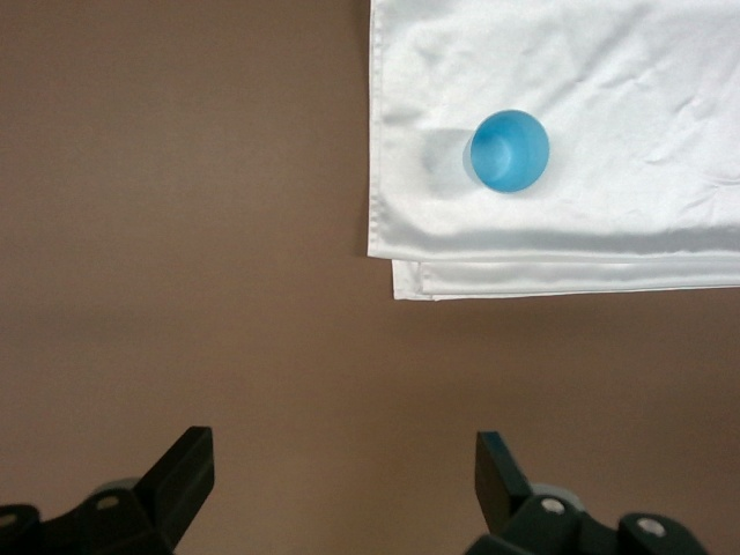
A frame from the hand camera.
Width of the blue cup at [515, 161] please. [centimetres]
7.5 centimetres, roughly.

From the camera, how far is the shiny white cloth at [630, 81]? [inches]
Roughly 19.0 inches from the viewpoint.

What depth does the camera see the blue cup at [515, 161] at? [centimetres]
Looks like 43.7 centimetres.

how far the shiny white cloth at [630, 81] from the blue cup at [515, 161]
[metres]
It's about 0.178 metres.

